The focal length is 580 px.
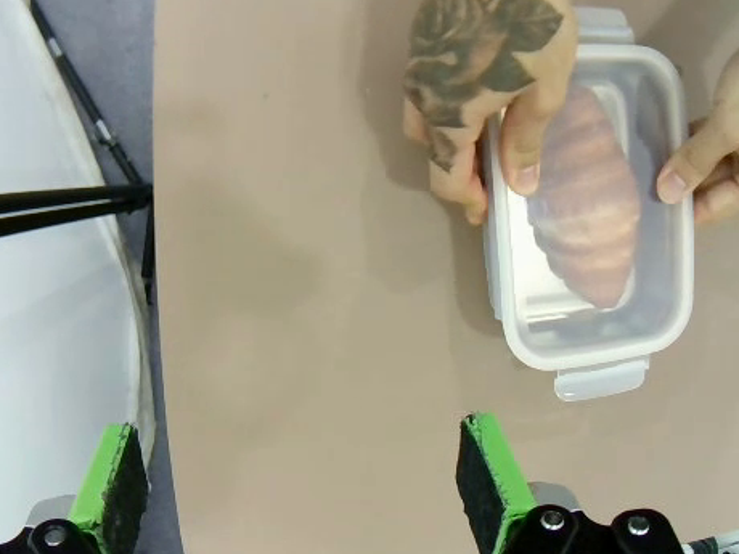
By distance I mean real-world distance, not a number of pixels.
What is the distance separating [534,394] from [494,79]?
240 mm

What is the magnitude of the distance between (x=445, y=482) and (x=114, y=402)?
0.794 m

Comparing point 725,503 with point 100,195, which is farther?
point 100,195

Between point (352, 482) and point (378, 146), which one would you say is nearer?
point (378, 146)

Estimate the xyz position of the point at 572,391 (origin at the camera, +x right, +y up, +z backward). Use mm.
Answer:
(140, -77, -379)

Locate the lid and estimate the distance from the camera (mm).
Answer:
(592, 227), 339 mm

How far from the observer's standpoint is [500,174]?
32.8 cm

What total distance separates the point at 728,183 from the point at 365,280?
9.60 inches

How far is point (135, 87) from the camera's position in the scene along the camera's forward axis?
1.126 meters

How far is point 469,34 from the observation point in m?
0.254

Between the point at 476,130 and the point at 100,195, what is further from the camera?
the point at 100,195

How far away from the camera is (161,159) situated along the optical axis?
364mm

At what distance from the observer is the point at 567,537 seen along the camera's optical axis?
0.307ft

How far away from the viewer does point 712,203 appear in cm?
31.9

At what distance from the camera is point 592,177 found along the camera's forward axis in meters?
0.332

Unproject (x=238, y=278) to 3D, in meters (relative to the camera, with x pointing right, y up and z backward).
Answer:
(-0.087, -0.001, -0.383)

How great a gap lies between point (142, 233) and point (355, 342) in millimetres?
918

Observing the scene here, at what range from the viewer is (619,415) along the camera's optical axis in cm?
41.7
